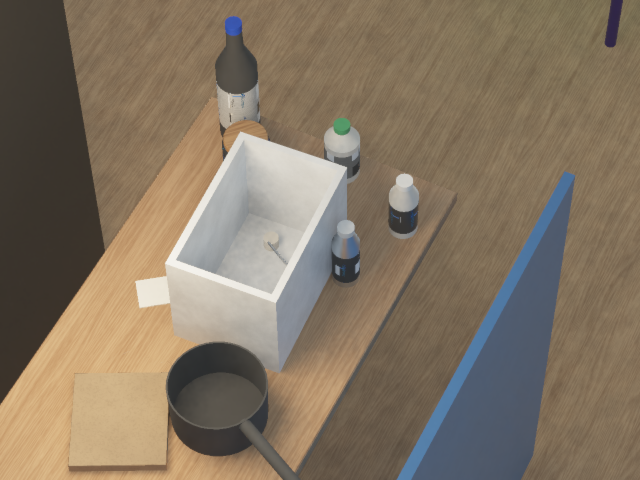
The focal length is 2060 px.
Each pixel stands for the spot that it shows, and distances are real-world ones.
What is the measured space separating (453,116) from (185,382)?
62.84 inches

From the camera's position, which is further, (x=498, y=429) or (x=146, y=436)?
(x=498, y=429)

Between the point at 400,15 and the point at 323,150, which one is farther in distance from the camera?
the point at 400,15

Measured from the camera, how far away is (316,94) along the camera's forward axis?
495.6 cm

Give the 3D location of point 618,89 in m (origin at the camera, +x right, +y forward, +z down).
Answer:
(0.717, 4.955, -0.362)

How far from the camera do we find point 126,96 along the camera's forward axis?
16.267 feet

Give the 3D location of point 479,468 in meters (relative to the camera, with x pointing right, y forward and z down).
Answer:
(0.294, 3.800, 0.421)

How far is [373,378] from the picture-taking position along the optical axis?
449.6 cm

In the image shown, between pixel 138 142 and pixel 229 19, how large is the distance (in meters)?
1.311

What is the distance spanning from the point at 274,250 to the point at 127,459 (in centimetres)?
48.1

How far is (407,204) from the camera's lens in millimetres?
3617

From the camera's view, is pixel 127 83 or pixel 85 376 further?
pixel 127 83

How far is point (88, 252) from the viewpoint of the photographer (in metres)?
4.492

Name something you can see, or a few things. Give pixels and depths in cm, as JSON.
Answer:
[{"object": "tile", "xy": [153, 292], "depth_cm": 363.4}]

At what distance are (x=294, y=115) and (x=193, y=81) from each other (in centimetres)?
26.7

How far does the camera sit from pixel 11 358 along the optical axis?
14.168 feet

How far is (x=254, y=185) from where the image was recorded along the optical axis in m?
3.653

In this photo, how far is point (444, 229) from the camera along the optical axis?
4.723 m
